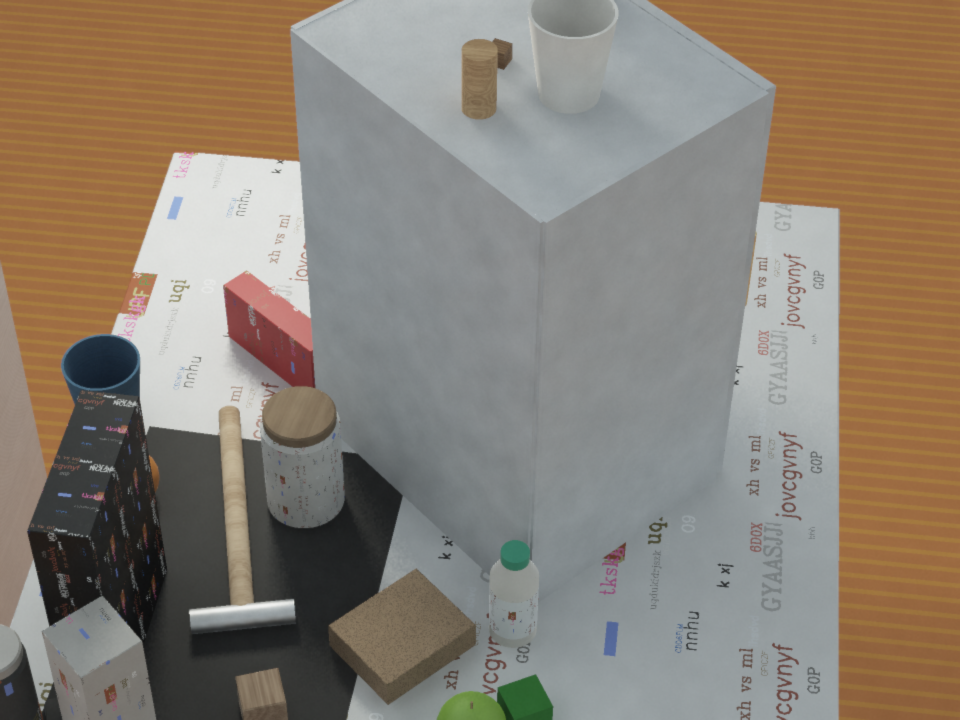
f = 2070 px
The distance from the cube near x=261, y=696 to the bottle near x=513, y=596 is 0.9ft.
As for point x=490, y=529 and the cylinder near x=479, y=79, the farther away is point x=490, y=529.
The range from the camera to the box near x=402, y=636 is 7.1ft.
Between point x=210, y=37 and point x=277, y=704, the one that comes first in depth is point x=277, y=704.
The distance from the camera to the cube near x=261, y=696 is 6.9ft.
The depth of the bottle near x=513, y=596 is 7.0ft.
